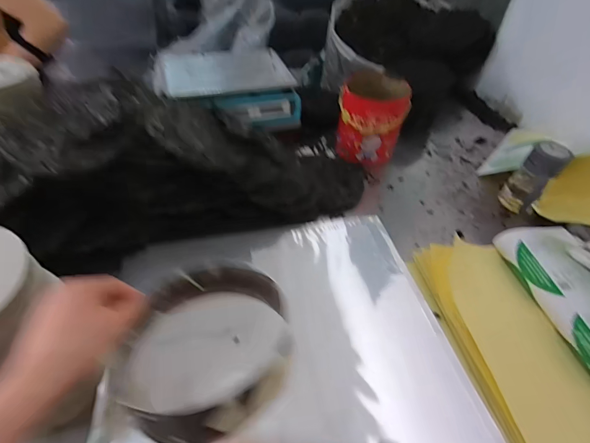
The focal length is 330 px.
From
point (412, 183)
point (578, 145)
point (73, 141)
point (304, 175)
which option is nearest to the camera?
point (73, 141)

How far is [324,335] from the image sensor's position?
2.028 feet

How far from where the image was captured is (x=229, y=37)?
1.70m

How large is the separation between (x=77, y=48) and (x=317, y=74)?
144.5cm

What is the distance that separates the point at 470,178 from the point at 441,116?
359mm

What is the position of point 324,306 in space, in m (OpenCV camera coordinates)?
(0.059, 0.165, 0.636)

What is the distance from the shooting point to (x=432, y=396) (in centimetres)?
52.0

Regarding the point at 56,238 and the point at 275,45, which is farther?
the point at 275,45

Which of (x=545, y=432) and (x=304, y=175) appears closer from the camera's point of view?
(x=545, y=432)

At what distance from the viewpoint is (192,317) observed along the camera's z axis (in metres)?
0.53

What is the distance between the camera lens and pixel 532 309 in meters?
0.62

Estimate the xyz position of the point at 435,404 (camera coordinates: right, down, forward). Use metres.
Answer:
(0.221, 0.287, 0.512)

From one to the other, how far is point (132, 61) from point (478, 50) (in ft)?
6.41

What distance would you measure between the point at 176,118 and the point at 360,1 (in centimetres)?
123.1

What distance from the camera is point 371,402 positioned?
557 mm

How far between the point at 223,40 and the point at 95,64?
89.2cm

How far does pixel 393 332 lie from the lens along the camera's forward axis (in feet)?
1.93

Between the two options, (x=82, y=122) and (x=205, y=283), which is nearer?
(x=205, y=283)

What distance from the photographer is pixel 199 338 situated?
52.1 cm

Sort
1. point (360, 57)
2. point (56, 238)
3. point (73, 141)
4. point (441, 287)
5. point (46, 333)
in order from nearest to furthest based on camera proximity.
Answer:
point (46, 333) < point (73, 141) < point (56, 238) < point (441, 287) < point (360, 57)

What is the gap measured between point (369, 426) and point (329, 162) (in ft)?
2.03

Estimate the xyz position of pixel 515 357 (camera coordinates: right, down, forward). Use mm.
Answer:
(400, 246, 591)

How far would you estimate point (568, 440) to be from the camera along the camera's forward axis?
52.2 centimetres
